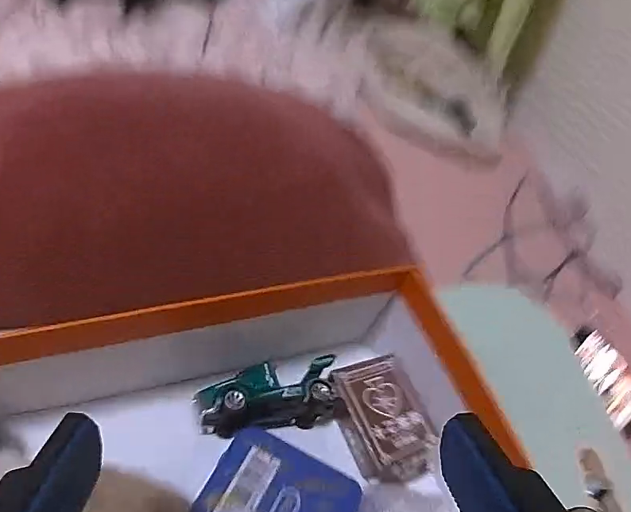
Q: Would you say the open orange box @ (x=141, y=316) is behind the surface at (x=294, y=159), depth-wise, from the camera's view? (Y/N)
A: N
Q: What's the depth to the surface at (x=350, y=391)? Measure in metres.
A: The surface at (x=350, y=391) sits about 0.23 m away.
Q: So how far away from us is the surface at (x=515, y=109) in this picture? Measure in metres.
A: 0.95 m, roughly.
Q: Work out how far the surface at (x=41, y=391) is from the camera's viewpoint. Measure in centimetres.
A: 18 cm from the camera.
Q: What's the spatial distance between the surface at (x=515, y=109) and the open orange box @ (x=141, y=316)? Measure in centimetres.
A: Roughly 98 cm in a straight line.
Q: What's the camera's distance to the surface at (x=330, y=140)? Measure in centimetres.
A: About 33 cm from the camera.
